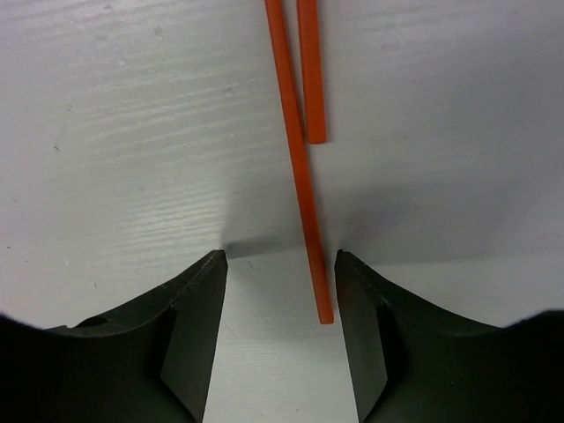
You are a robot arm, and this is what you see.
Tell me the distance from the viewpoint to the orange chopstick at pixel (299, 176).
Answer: 13.0 centimetres
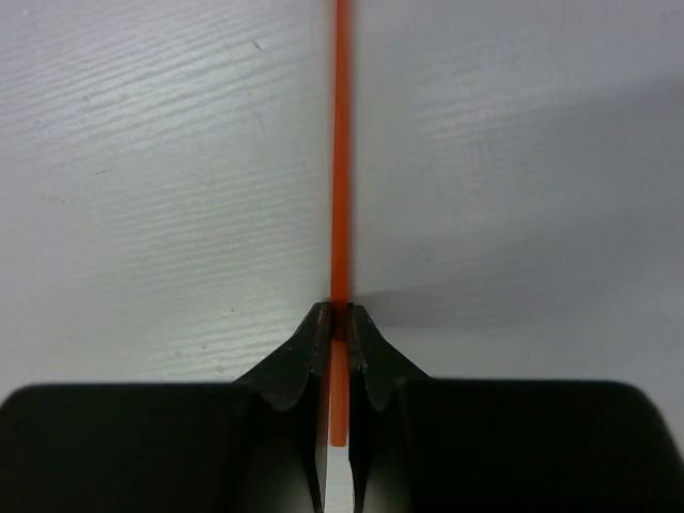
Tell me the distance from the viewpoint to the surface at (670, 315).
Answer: 14.1 centimetres
